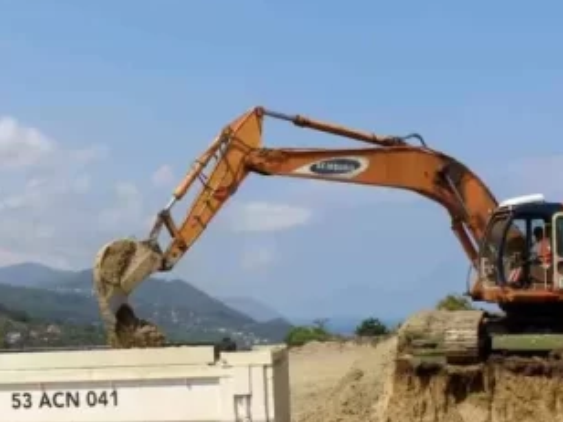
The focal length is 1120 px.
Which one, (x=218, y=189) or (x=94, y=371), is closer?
(x=94, y=371)

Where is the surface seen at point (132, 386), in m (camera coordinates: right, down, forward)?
(-1.83, 2.17, 13.65)

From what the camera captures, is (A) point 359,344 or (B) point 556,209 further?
(A) point 359,344

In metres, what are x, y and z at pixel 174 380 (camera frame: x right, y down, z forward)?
(-1.30, 2.08, 13.56)

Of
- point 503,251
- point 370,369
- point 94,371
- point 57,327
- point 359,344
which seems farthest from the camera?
point 57,327

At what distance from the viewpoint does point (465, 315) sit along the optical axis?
50.0 ft

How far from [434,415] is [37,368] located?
16.5 feet

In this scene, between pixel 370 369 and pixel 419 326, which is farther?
pixel 370 369

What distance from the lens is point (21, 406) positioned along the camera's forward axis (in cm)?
1386

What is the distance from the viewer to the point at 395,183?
58.1 ft

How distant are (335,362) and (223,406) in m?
15.8

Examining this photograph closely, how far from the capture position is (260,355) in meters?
13.6

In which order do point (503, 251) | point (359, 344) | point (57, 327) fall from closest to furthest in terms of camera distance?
point (503, 251) → point (359, 344) → point (57, 327)

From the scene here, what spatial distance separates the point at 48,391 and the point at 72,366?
461 mm

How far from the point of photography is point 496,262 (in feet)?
53.0

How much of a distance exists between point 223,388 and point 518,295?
472 centimetres

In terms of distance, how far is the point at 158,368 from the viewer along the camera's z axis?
13576 millimetres

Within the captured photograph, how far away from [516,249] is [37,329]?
5489 centimetres

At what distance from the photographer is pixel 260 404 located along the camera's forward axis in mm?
13477

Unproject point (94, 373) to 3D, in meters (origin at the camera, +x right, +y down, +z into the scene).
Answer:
(-2.32, 2.02, 13.69)

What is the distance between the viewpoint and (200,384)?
13.5m

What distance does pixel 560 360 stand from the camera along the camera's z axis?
14.1 m

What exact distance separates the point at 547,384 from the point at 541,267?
2436 mm
